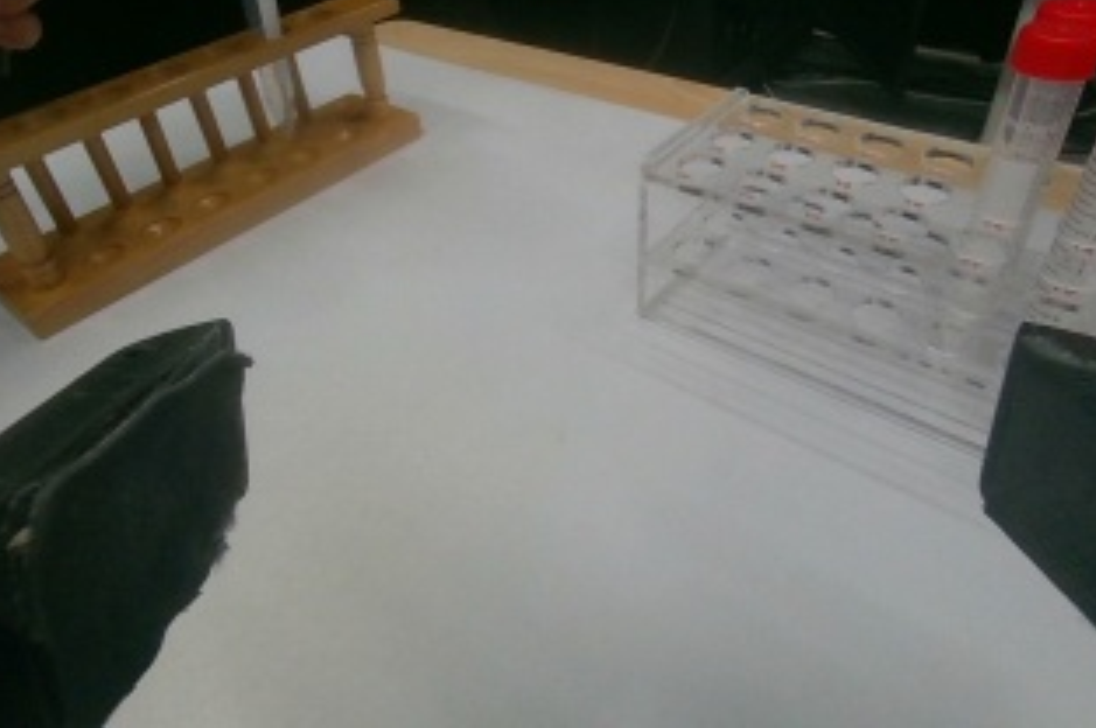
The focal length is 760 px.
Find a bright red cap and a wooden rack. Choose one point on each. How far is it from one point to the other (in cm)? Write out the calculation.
Bright red cap: pixel (1083, 8), depth ~ 22.1 cm
Wooden rack: pixel (64, 271), depth ~ 36.1 cm
Offset in the image plane ~ 39.1 cm
Depth offset = 36.1 - 22.1 = 14.0 cm
Straight-line distance = sqrt(offset in the image plane**2 + depth offset**2) = sqrt(39.1**2 + 14.0**2) = 41.5 cm
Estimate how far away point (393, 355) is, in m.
0.317
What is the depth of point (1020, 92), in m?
0.218
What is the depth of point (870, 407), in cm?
27.3
